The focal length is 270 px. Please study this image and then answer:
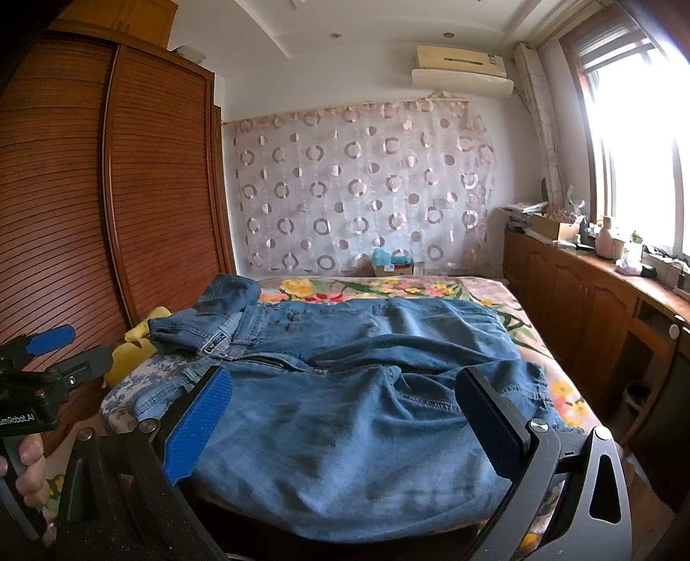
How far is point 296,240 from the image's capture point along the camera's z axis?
2.206 metres

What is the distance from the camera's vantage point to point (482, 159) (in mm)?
1656

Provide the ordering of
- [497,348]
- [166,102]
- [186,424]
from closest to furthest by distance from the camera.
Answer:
1. [186,424]
2. [497,348]
3. [166,102]

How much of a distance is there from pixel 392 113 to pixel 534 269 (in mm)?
1577

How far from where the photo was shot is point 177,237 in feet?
3.476

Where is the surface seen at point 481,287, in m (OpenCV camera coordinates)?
(0.716, -0.052, 1.200)

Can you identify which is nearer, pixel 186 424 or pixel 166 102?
pixel 186 424

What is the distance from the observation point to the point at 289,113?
1834 mm

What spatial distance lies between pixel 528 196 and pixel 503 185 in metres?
0.256

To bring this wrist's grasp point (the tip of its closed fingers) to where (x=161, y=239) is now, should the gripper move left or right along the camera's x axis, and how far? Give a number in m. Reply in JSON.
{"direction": "left", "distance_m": 0.794}

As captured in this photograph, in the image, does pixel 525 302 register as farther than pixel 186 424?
Yes

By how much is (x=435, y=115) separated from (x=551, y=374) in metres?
2.002

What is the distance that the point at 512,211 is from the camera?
1700 mm

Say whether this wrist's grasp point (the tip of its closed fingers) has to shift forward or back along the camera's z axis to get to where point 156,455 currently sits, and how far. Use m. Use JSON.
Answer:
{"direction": "back", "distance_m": 0.081}

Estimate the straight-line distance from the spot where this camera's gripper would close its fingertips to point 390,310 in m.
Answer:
0.194

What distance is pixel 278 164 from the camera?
6.587 ft

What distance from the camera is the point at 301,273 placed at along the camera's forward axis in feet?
7.532

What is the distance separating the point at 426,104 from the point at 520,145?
2.766ft

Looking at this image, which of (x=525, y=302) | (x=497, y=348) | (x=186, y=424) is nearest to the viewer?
(x=186, y=424)

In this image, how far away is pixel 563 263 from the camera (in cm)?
106.9

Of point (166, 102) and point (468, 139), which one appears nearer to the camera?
point (166, 102)

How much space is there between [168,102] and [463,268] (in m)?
2.269

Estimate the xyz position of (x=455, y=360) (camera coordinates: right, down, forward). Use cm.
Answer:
(9.7, 5.4, 20.3)

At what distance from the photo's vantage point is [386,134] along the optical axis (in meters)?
1.774

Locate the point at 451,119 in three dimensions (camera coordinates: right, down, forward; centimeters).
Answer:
(88.2, -140.3, 160.4)

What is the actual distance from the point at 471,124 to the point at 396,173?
0.782 m

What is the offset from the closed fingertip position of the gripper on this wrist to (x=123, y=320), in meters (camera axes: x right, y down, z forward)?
(-0.820, 0.052, 0.617)
